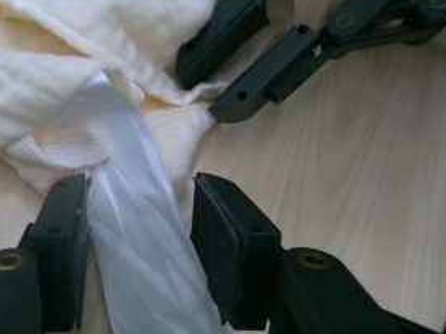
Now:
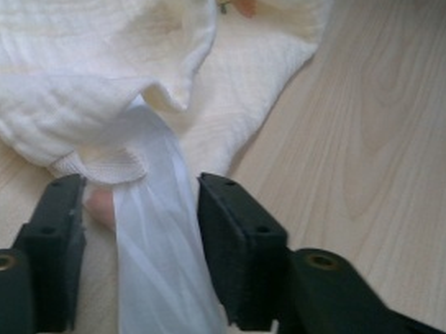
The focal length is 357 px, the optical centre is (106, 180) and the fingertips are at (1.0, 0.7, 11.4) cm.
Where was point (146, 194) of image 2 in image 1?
[115, 177]
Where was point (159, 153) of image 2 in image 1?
[125, 132]
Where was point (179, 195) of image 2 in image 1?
[153, 176]
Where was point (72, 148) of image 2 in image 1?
[27, 129]
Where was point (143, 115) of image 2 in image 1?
[105, 93]
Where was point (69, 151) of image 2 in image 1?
[23, 133]
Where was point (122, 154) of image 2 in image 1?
[82, 136]
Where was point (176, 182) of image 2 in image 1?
[147, 163]
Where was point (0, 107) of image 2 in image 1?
out of view
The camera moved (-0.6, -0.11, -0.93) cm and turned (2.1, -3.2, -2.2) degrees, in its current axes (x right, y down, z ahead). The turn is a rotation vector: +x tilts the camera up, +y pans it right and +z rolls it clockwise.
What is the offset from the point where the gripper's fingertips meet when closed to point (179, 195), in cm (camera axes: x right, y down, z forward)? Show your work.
Match in image 1: (153, 176)
Lens distortion: small
With the camera's turn undone = (153, 176) rotated by (-2.1, 3.2, 2.2) degrees = (173, 191)
Shift in x = 173 - 179 = -6 px, too small to triangulate
Depth ≈ 10.5 cm
Right of the camera = (x - centre x) * depth / focal length = (179 - 106) * 10.5 / 357 = 2.1 cm
Down from the camera = (y - centre y) * depth / focal length = (195 - 180) * 10.5 / 357 = 0.4 cm
From the fingertips = (right, down, depth) - fingertips = (2.1, 0.4, 10.5) - (1.0, 0.7, 11.4) = (1.1, -0.3, -0.9) cm
Between the fingers? yes
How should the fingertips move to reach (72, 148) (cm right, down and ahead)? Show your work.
Match in image 1: (27, 129)
Lens distortion: small
With the camera's turn undone = (27, 129) rotated by (-2.1, 3.2, 2.2) degrees = (50, 140)
Shift in x = 50 - 72 = -22 px
Pixels from centre = 50 - 106 = -56 px
Depth = (focal length * move right - pixels from centre * move ahead) / shift = (357 * (-0.6) - (-56) * (-0.93)) / (-22) = (-214.2 - 52.08) / (-22) = -266.28 / (-22) = 12.1 cm
Right of the camera = (x - centre x) * depth / focal length = (72 - 106) * 12.1 / 357 = -1.2 cm
Down from the camera = (y - centre y) * depth / focal length = (148 - 180) * 12.1 / 357 = -1.1 cm
From the fingertips = (right, down, depth) - fingertips = (-1.2, -1.1, 12.1) - (1.0, 0.7, 11.4) = (-2.2, -1.8, 0.7) cm
Between the fingers? maybe
